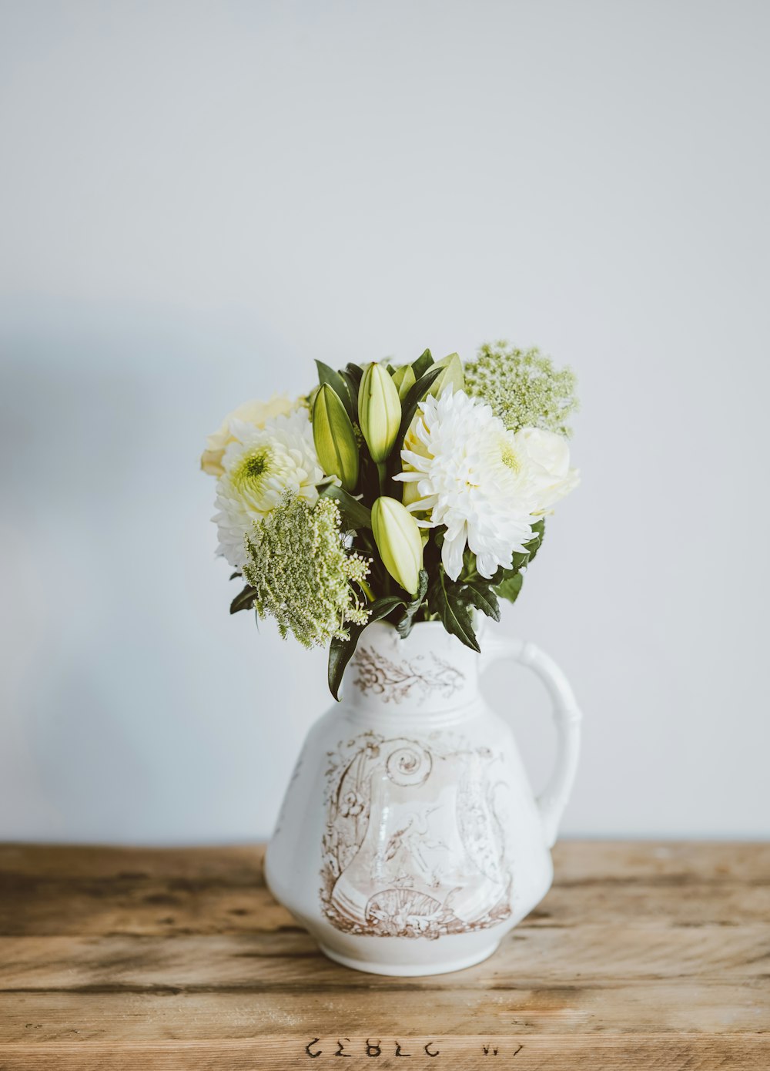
The white chrysanthemum at (473, 482) measures 0.099 m across.
The white ceramic pitcher at (419, 809) has a width of 0.161 m.
The floral arrangement in vase at (394, 493) has a width of 0.213 m.
The physical width of the green flower cluster at (306, 572) comes out to 0.080 m.
Along the camera's viewing axis, the pitcher handle at (560, 716) is 0.831 m out.
